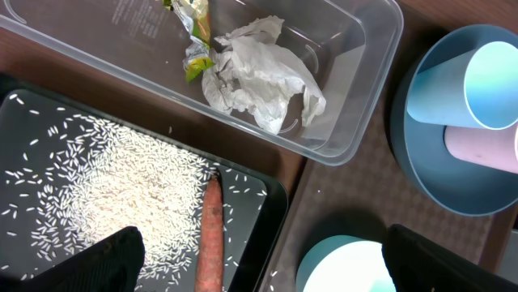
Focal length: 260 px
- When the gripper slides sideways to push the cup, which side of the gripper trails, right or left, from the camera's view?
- Left
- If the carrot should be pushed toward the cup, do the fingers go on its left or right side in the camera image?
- Left
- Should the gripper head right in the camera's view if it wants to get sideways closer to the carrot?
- No
